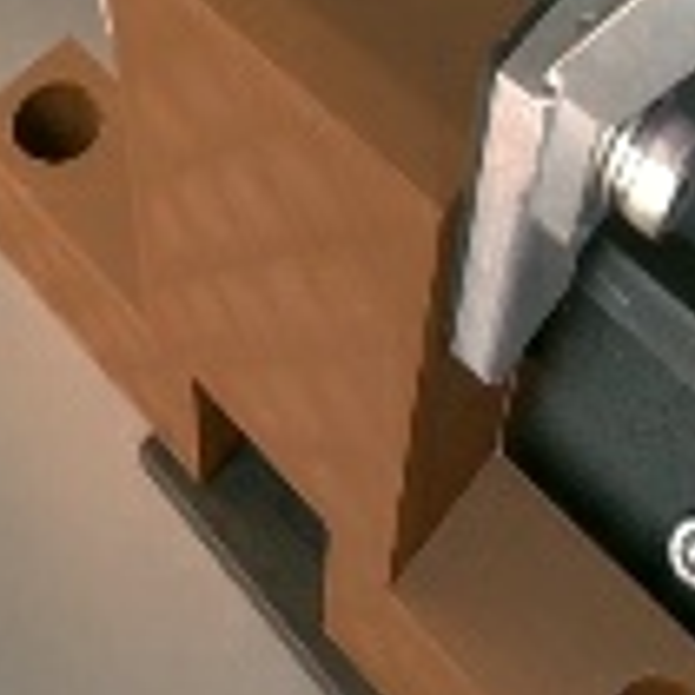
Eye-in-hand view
- Please report the distance between the lens and the surface at (x=592, y=29). [centimetres]
- 10.2 centimeters.
- Please report the distance between the lens and the surface at (x=301, y=175). [centimetres]
- 13.3 centimeters.
- Please report the distance between the lens and the surface at (x=148, y=373). [centimetres]
- 20.4 centimeters.
- Please report the distance between the lens and the surface at (x=532, y=155). [centimetres]
- 10.8 centimeters.
- Please report the distance between the lens and the surface at (x=486, y=254). [centimetres]
- 11.9 centimeters.
